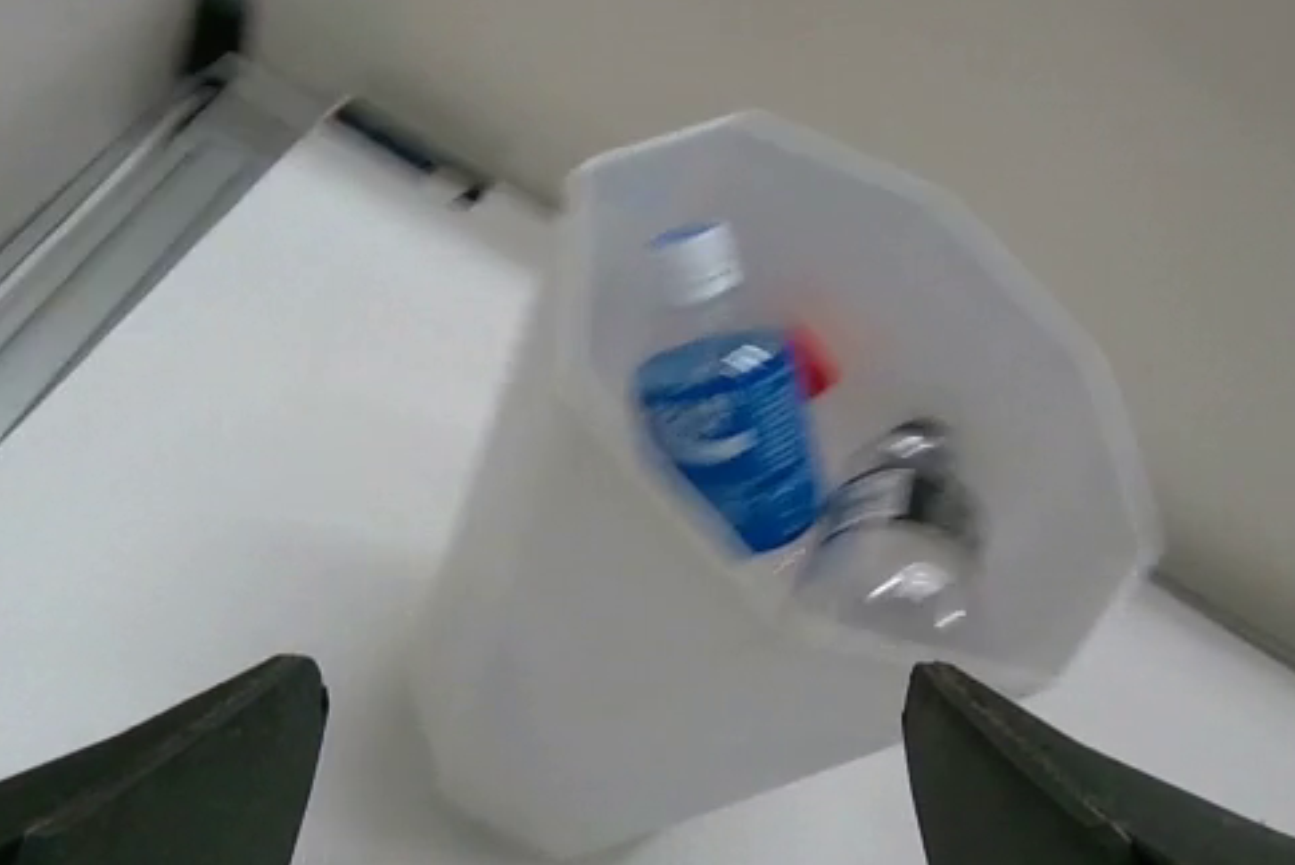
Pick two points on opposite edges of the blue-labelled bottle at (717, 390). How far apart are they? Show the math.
Actual size ≈ 12.1 cm
Endpoints: (672, 230), (763, 549)
Size in pixels = √((763 - 672)² + (549 - 230)²) = 332 px
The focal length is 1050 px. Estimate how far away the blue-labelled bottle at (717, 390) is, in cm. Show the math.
Depth = focal length × actual size / size in pixels = 1050 × 12.1 / 332 = 38.3 cm
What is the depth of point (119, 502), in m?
0.498
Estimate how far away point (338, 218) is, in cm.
64.7
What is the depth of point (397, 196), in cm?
67.8
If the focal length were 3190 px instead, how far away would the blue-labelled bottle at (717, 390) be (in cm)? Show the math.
Depth = focal length × actual size / size in pixels = 3190 × 12.1 / 332 = 116.3 cm
